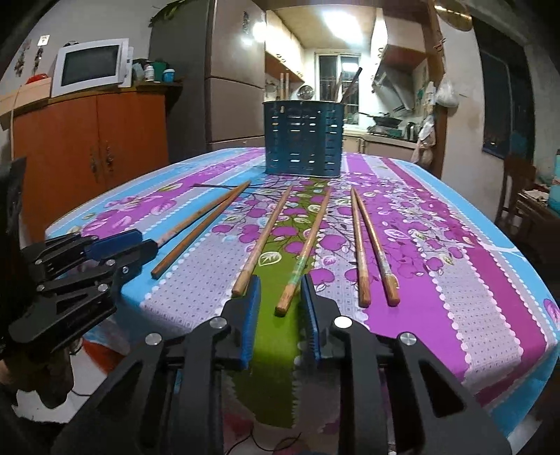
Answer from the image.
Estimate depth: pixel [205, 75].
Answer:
about 80.2cm
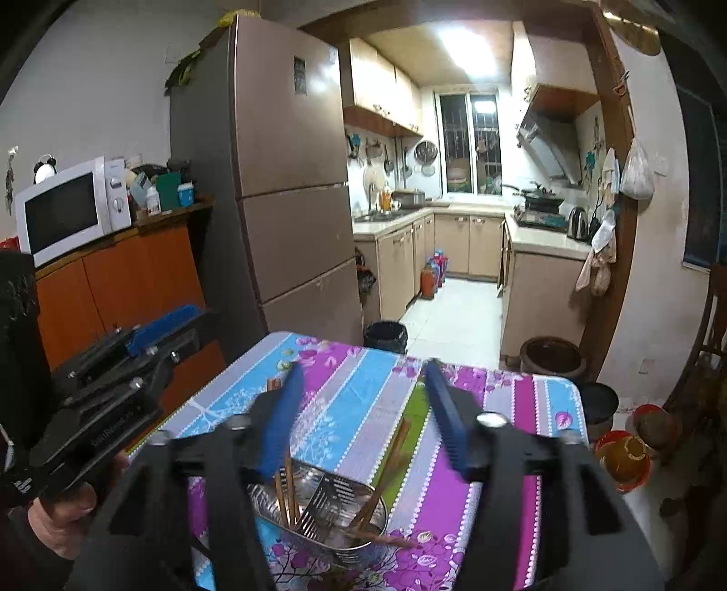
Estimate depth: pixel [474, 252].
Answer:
about 278.2cm
